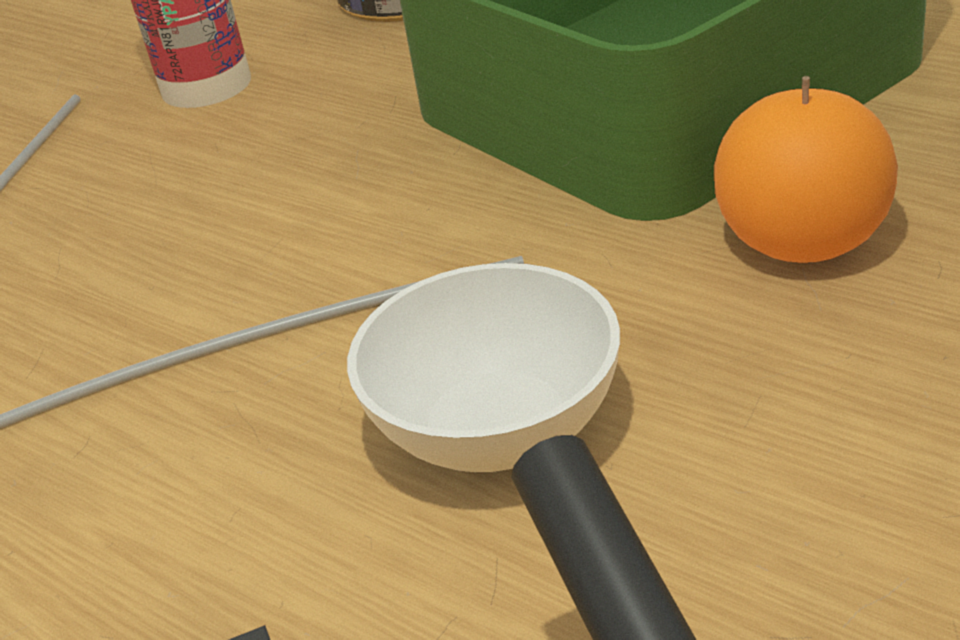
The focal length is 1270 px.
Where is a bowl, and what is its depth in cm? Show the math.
Pixel: (485, 363)
Edges: (374, 422), (606, 301)
Size in the image = √((606 − 374)² + (422 − 301)²) = 262 px
Actual size ≈ 9.1 cm
Depth = focal length × actual size / size in the image = 1270 × 9.1 / 262 = 44.1 cm
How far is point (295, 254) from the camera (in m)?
0.553
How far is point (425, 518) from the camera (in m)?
0.416
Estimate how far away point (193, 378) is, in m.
0.493
